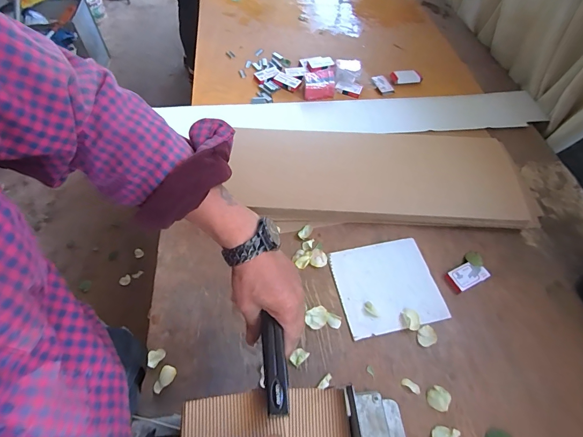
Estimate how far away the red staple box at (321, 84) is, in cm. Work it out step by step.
Endpoints: (319, 69), (319, 100)
Real span ≈ 8.3 cm
Span in pixels = 100 - 69 = 31 px
Focal length ≈ 340 px
Distance = focal length × real span / span in pixels = 340 × 8.3 / 31 = 91.0 cm
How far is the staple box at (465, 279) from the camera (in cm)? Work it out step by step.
Endpoints: (452, 286), (485, 267)
Real span ≈ 6.9 cm
Span in pixels = √((485 - 452)² + (286 - 267)²) = 38 px
Distance = focal length × real span / span in pixels = 340 × 6.9 / 38 = 61.7 cm
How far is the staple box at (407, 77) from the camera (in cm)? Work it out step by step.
Endpoints: (390, 78), (421, 76)
Real span ≈ 8.9 cm
Span in pixels = √((421 - 390)² + (78 - 76)²) = 31 px
Distance = focal length × real span / span in pixels = 340 × 8.9 / 31 = 97.6 cm
